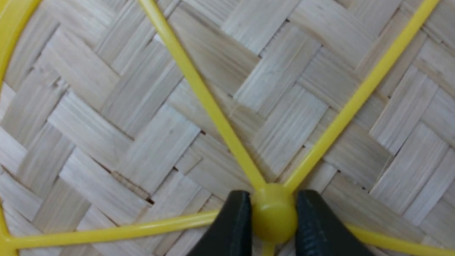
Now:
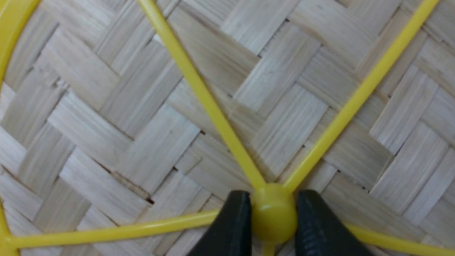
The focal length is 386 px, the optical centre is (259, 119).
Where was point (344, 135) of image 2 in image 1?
moved
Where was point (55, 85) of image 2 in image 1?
moved
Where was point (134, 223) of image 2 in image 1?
moved
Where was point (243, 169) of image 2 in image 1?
moved
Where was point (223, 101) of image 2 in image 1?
moved
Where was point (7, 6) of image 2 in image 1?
moved
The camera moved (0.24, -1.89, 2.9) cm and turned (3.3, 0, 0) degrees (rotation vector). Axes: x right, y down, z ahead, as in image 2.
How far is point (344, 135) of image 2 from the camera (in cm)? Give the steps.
Match in image 1: it moved, so can't triangulate
Depth ≈ 11.8 cm
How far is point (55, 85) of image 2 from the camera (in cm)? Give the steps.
Match in image 1: it moved, so can't triangulate
Depth ≈ 11.7 cm
